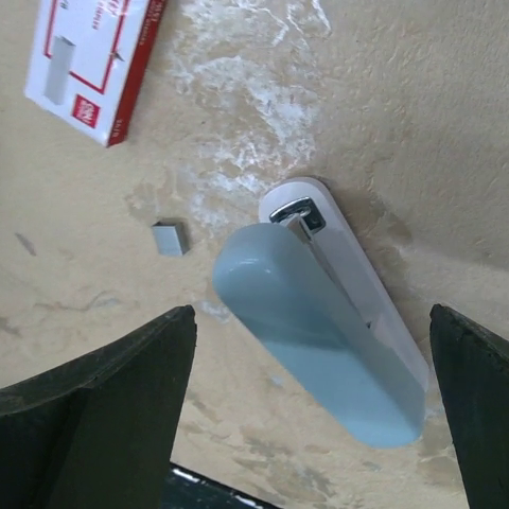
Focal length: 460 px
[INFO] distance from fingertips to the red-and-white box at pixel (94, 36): 12.9cm.
